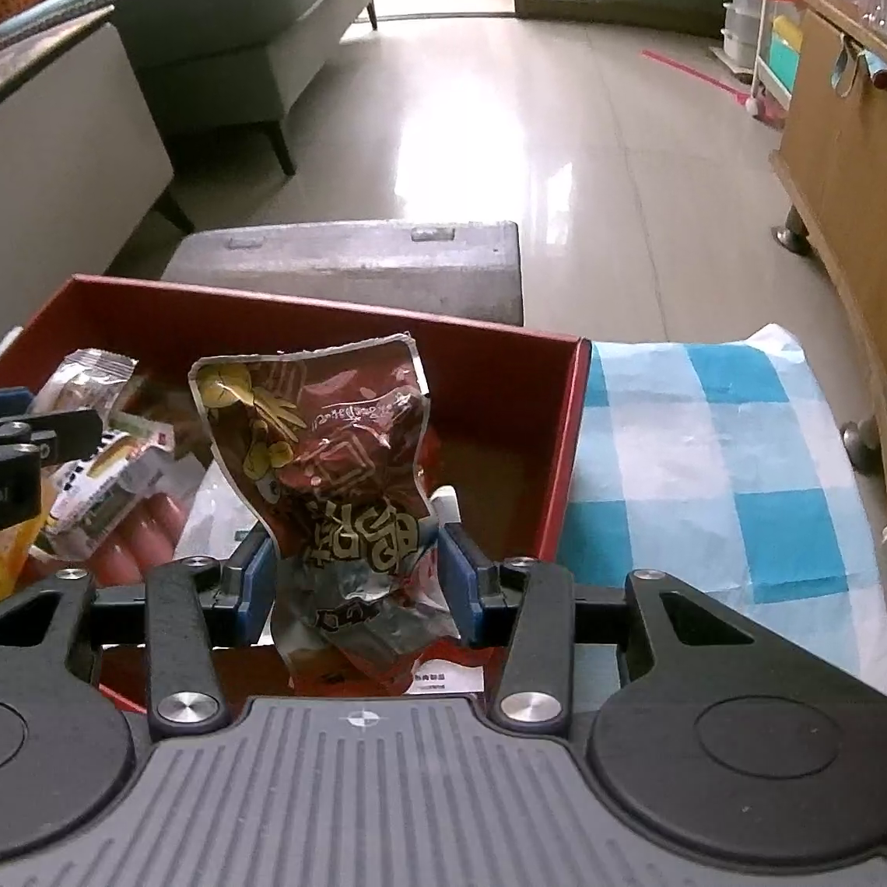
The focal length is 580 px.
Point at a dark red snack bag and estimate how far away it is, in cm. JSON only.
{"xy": [318, 435], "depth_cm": 14.1}
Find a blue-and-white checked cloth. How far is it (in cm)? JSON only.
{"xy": [712, 474], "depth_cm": 24.0}
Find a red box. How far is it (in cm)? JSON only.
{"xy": [504, 390], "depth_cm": 24.4}
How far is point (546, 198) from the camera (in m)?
0.832
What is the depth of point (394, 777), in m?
0.047
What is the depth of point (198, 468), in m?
0.267
